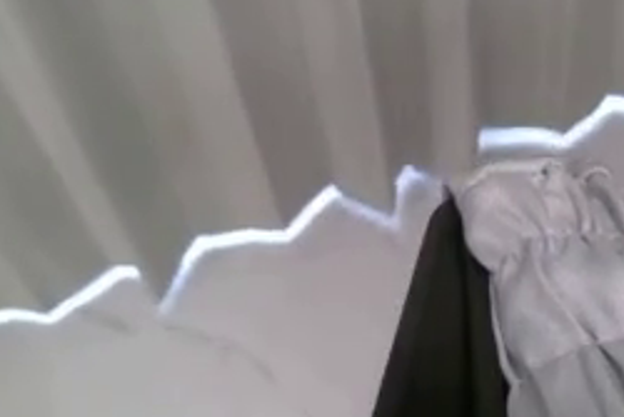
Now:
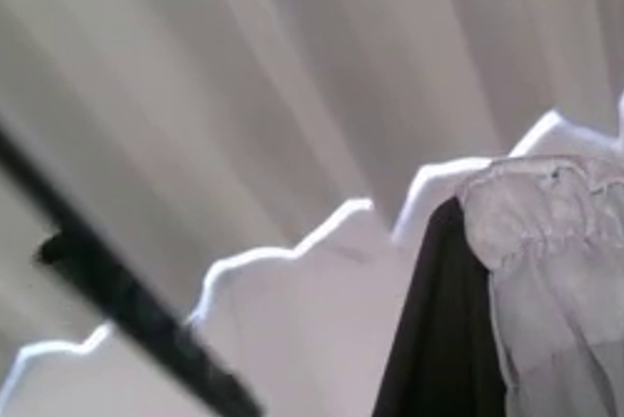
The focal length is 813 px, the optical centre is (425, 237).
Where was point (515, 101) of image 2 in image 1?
[294, 177]
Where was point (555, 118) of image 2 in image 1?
[333, 193]
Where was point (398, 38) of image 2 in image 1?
[177, 104]
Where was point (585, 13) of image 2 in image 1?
[368, 99]
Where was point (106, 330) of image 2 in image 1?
out of view
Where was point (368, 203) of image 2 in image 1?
[135, 272]
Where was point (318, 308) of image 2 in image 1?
[69, 379]
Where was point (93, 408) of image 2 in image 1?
out of view
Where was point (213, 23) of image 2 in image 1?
out of view
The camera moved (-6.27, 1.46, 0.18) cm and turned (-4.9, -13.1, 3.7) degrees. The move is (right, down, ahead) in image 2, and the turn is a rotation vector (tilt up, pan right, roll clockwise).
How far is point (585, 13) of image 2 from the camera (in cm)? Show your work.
Match in image 1: (368, 99)
Lens distortion: small
With the camera's turn undone = (368, 99) rotated by (4.9, 13.1, -3.7) degrees = (544, 22)
Disparity in x = 544 - 585 = -41 px
Pixels from centre = 544 - 425 = 119 px
Depth = (focal length * move right - pixels from centre * move ahead) / disparity = (813 * (-6.27) - 119 * 0.18) / (-41) = (-5097.51 - 21.42) / (-41) = -5118.93 / (-41) = 124.9 cm
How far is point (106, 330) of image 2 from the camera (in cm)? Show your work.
Match in image 1: out of view, so can't triangulate
Depth ~ 147.7 cm
